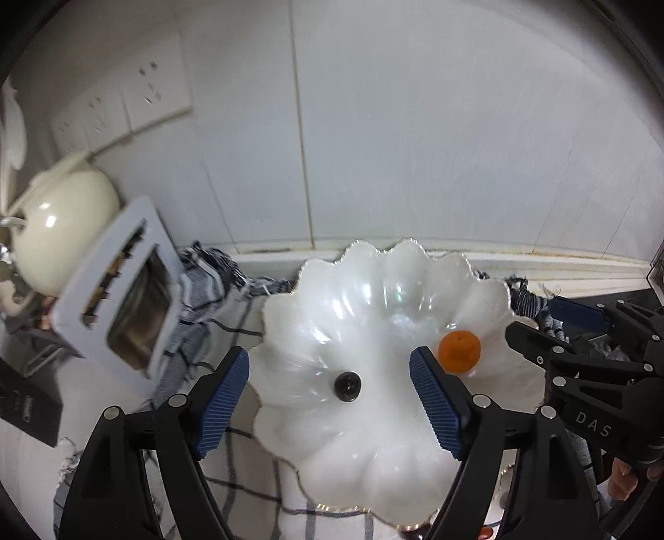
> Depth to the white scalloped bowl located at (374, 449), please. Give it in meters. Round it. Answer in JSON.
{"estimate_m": 0.19}
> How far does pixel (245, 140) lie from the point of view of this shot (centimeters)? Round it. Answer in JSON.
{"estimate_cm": 22}
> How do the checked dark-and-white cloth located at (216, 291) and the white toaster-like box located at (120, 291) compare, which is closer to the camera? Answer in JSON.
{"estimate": "white toaster-like box"}
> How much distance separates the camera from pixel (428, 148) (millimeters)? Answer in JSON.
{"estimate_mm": 220}
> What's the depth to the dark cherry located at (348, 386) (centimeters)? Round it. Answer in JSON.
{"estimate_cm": 22}
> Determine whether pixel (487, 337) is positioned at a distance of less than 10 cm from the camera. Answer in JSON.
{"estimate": false}
